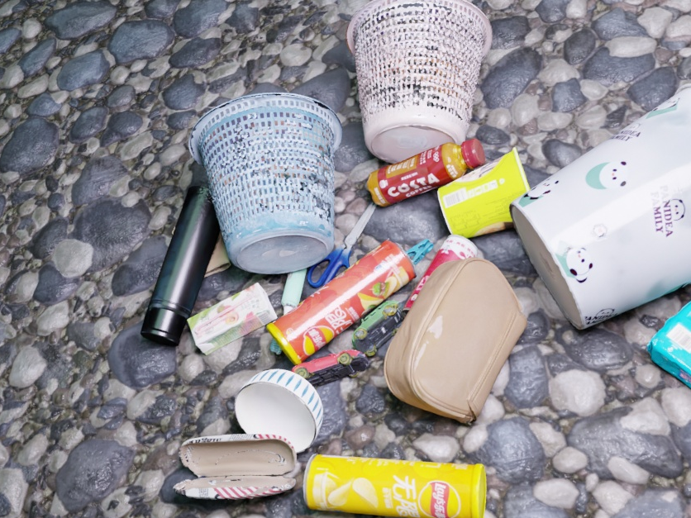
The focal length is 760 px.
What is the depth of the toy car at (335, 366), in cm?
103.3
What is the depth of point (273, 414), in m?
0.964
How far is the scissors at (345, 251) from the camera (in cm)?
115.7
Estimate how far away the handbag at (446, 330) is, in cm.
96.4
